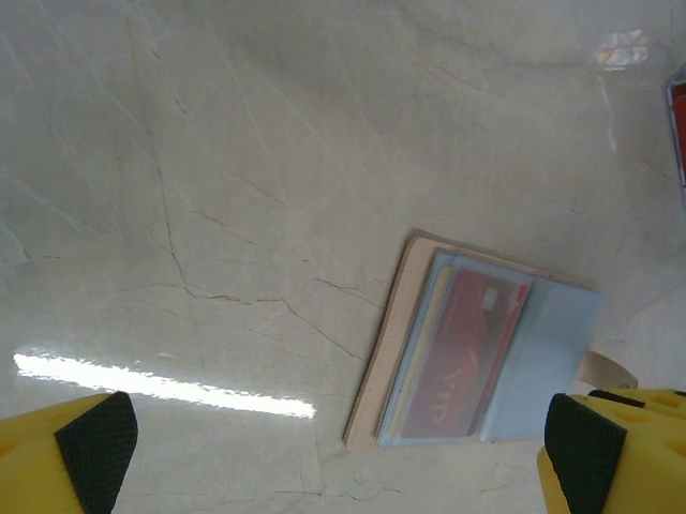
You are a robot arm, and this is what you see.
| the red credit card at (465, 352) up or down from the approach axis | Down. |
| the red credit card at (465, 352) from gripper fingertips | 131 mm. |
